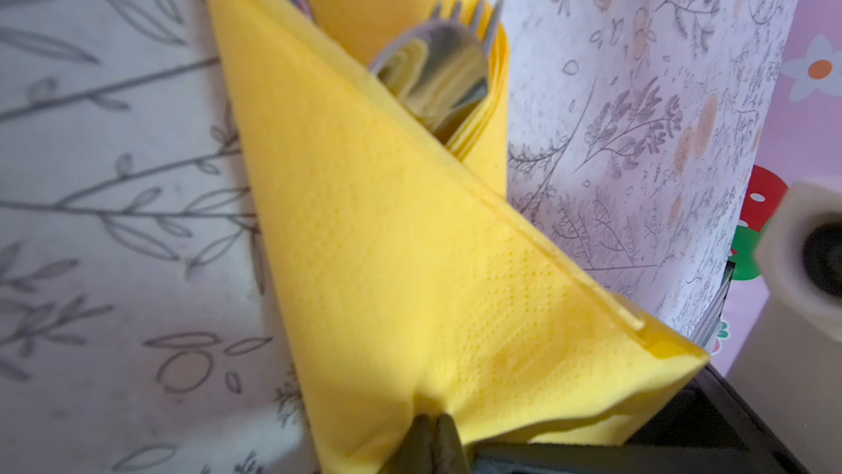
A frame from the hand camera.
end effector line-up move for the napkin at [441, 312]: right: 0.2 centimeters and up: 3.7 centimeters
